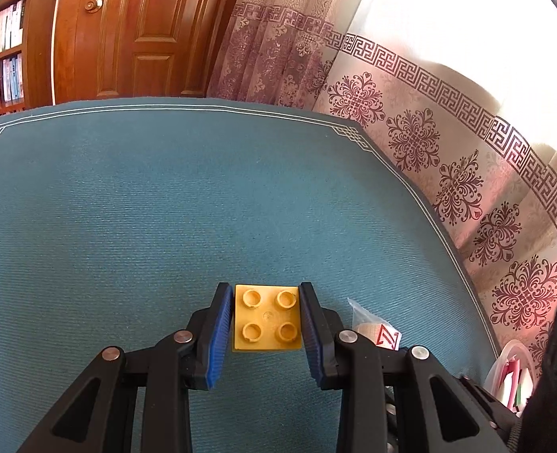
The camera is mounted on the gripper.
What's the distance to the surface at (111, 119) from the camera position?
24.5 centimeters.
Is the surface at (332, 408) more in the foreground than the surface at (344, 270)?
Yes.
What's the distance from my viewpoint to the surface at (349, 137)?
43.0 centimeters.
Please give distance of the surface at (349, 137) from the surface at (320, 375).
44.0 centimeters.
